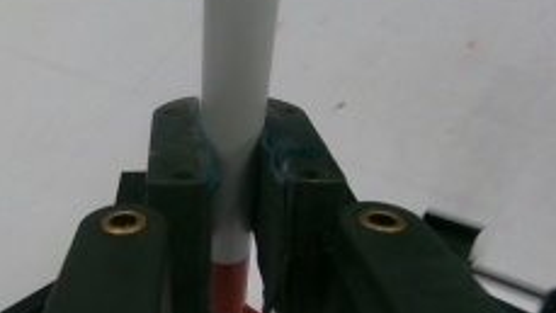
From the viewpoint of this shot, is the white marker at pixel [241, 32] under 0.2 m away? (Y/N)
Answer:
Y
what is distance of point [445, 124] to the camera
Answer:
0.201 m
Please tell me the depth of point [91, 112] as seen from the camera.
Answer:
0.196 m
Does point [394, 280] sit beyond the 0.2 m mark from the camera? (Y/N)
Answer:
N
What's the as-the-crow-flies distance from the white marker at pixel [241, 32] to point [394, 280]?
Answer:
0.042 m
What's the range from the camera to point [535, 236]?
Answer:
0.169 m
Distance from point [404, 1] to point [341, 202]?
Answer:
0.199 m
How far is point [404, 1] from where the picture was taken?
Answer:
0.258 m
